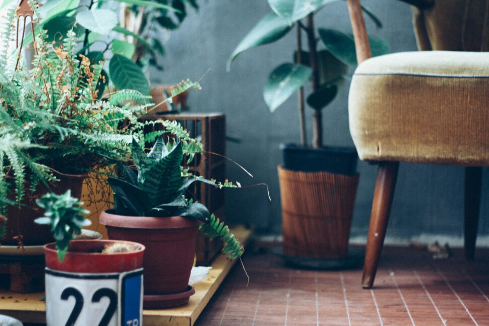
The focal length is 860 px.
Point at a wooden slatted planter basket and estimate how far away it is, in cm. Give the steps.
Pixel: (316, 212)
Edge pixels: (315, 172), (317, 257)
Size in pixels = √((317 - 315)² + (257 - 172)²) = 85 px
Physical size ≈ 25.4 cm
Depth = focal length · physical size / size in pixels = 860 · 25.4 / 85 = 257.0 cm
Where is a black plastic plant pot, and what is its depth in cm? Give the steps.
Pixel: (319, 158)
Edge pixels: (282, 154), (357, 161)
Size in pixels = √((357 - 282)² + (161 - 154)²) = 75 px
Physical size ≈ 22.4 cm
Depth = focal length · physical size / size in pixels = 860 · 22.4 / 75 = 256.9 cm
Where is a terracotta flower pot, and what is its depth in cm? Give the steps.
Pixel: (160, 253)
Edge pixels: (136, 216), (188, 300)
Size in pixels = √((188 - 136)² + (300 - 216)²) = 99 px
Physical size ≈ 21.4 cm
Depth = focal length · physical size / size in pixels = 860 · 21.4 / 99 = 185.9 cm
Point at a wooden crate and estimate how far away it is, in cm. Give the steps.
Pixel: (205, 169)
Edge pixels: (199, 114), (208, 264)
Size in pixels = √((208 - 199)² + (264 - 114)²) = 150 px
Physical size ≈ 40.5 cm
Depth = focal length · physical size / size in pixels = 860 · 40.5 / 150 = 232.2 cm
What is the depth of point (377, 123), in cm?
218.0
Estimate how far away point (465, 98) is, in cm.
209.6
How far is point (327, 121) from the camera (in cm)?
301.5
